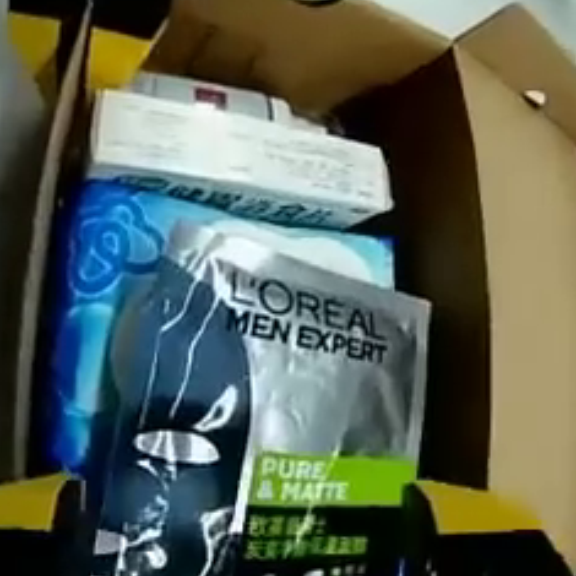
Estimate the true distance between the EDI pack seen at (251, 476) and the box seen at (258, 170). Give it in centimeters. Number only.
11.4
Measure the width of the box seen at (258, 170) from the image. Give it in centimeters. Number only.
3.9
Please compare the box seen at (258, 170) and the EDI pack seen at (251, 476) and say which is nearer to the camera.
EDI pack
